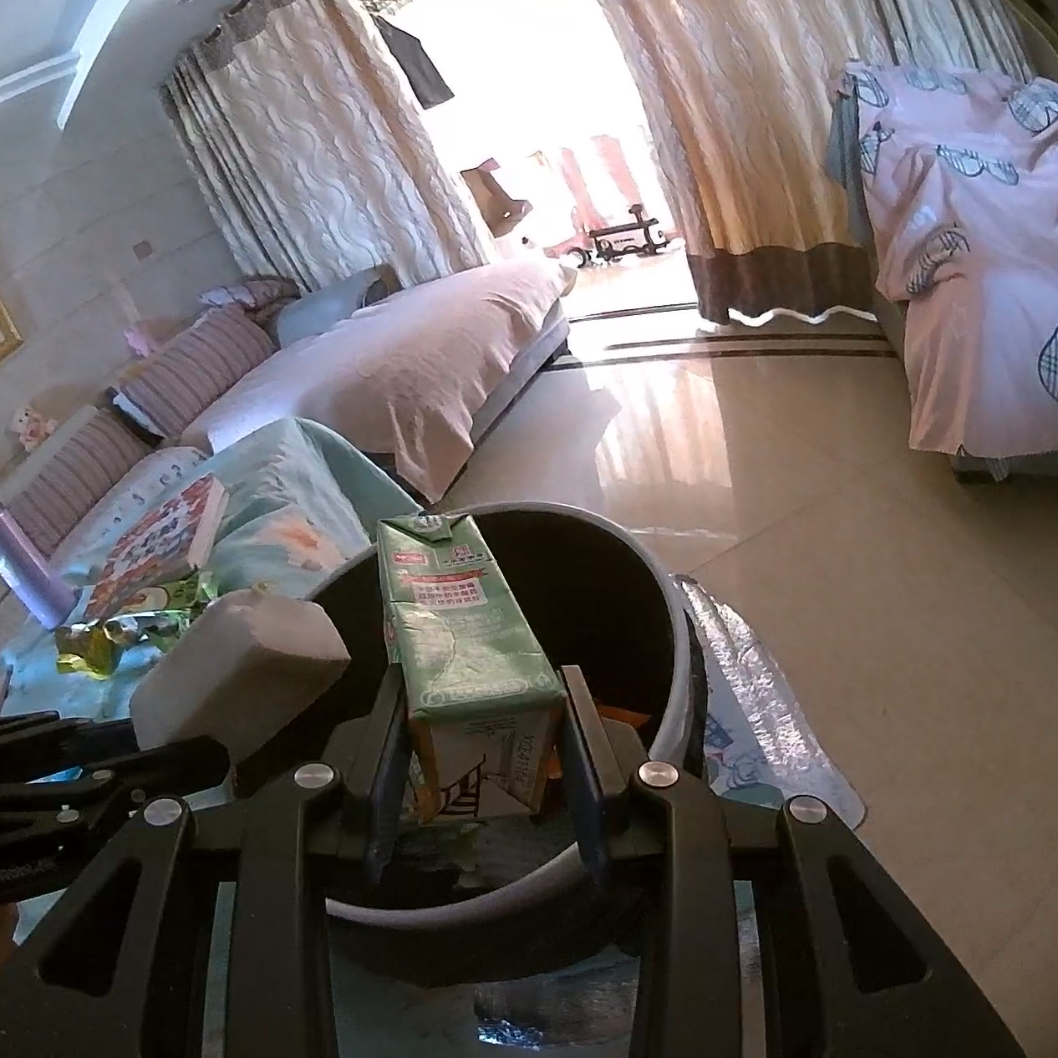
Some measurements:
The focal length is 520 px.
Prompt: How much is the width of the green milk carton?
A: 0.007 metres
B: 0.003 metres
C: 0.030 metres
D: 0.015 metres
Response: C: 0.030 metres

